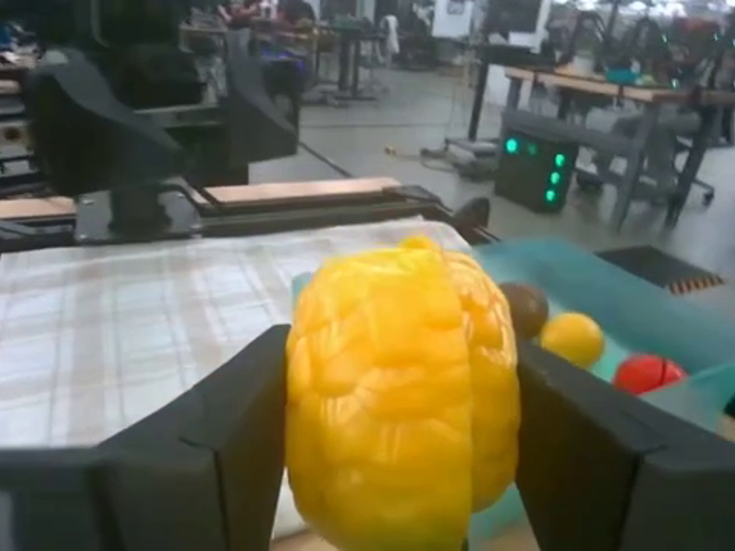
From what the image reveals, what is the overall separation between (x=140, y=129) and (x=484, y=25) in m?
4.415

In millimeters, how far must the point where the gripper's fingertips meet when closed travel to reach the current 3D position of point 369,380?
31

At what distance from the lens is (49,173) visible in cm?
22.6

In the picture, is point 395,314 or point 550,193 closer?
point 395,314

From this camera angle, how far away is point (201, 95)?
0.279 metres

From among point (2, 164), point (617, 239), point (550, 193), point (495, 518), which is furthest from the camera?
point (550, 193)

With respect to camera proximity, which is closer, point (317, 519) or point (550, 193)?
point (317, 519)

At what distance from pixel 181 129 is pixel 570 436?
0.846 feet

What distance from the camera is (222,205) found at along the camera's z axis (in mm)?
596

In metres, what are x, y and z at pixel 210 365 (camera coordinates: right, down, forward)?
(-0.114, 0.065, 0.354)

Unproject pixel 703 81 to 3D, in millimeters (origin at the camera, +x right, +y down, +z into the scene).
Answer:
(2135, -1233, 3212)

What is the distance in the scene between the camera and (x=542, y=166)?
3.411 meters

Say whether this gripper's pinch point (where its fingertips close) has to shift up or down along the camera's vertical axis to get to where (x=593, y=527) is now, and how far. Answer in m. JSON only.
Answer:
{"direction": "down", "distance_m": 0.018}

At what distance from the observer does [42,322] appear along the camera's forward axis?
1.238 feet

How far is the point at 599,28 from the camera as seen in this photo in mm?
3581

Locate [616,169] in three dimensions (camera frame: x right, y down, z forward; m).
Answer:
(1.813, -0.778, 3.681)

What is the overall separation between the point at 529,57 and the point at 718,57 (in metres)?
1.191

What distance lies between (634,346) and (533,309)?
3.72 inches

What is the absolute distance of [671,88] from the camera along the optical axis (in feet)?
10.178

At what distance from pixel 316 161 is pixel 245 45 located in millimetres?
3669

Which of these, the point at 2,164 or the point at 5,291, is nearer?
the point at 2,164

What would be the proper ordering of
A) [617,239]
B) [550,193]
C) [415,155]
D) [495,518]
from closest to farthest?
[495,518] → [617,239] → [550,193] → [415,155]

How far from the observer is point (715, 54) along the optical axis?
10.490 ft

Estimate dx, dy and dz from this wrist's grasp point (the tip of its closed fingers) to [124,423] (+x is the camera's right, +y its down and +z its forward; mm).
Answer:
(-155, 73, 186)

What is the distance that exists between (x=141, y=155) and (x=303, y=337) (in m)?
0.164

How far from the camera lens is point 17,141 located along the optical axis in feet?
0.718

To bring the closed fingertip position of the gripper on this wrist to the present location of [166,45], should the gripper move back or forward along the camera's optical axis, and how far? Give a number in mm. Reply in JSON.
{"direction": "forward", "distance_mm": 157}
